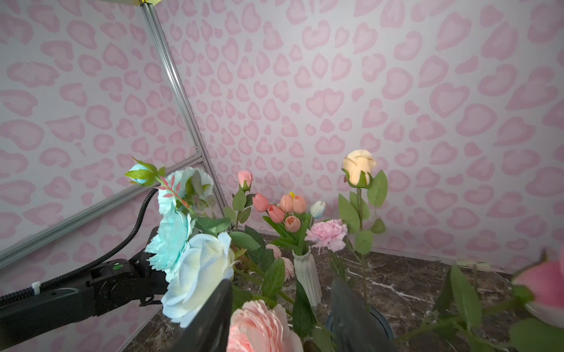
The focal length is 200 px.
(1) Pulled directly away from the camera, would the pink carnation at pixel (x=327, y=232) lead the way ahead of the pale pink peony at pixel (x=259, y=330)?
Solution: yes
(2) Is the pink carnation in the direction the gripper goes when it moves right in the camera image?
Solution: yes
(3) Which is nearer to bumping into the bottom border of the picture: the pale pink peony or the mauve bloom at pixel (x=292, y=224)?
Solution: the pale pink peony
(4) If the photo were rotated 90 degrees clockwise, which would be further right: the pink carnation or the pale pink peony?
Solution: the pink carnation
